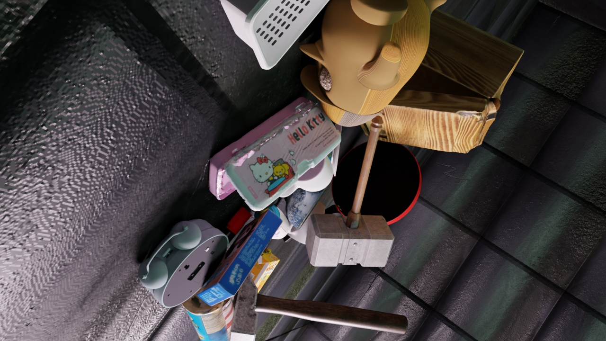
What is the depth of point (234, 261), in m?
0.663
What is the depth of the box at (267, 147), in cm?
59.7
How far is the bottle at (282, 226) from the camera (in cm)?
78.5
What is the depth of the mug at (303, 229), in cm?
94.4
